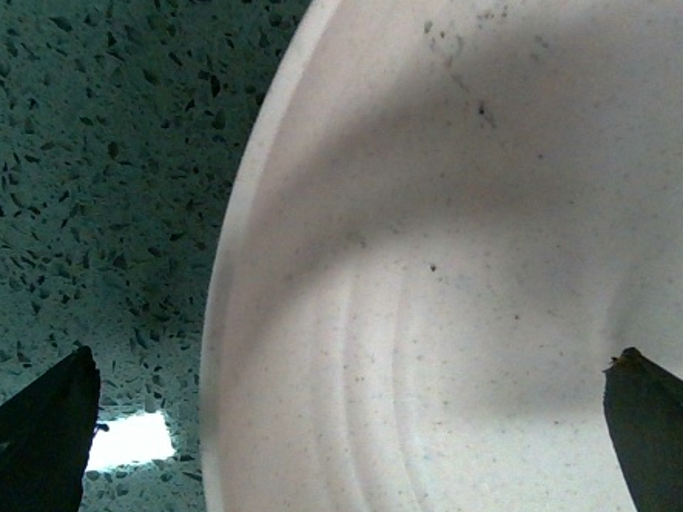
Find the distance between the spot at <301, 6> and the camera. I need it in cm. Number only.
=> 9.7
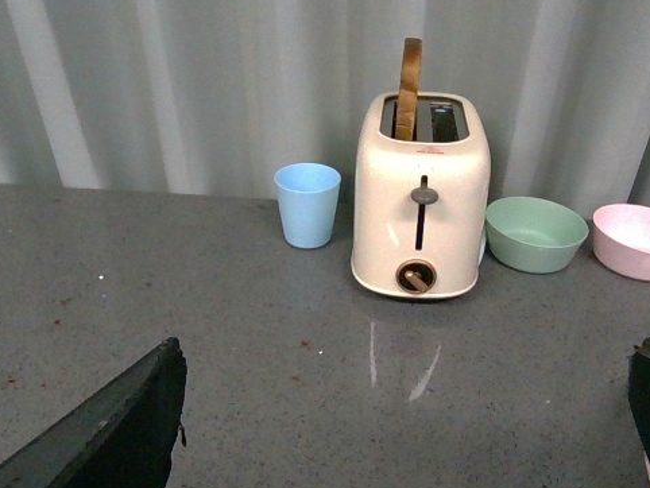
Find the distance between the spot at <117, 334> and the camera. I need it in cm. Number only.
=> 52.8
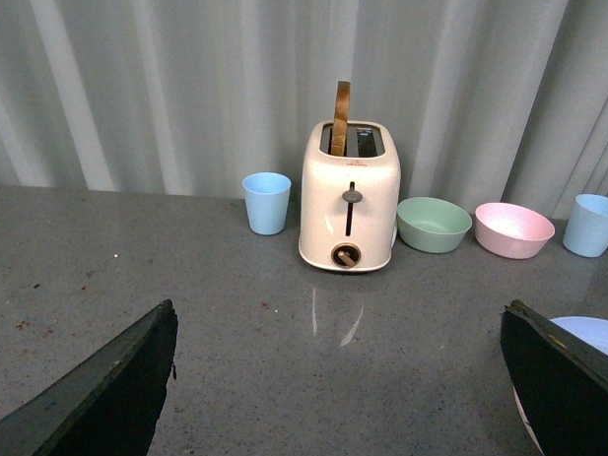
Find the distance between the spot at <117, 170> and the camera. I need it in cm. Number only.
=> 76.5
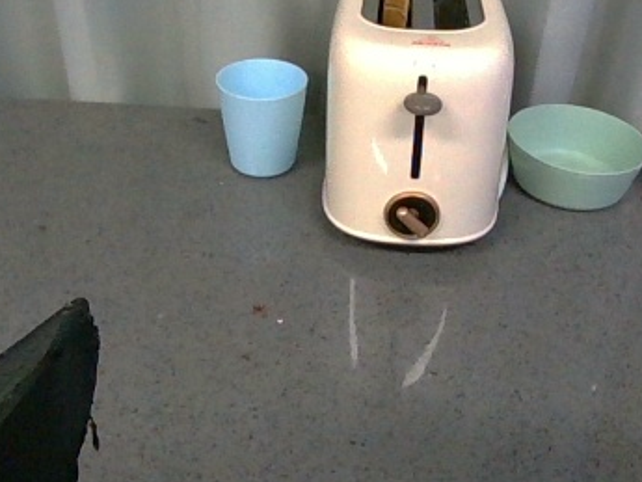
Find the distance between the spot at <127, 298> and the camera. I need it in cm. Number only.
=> 52.2
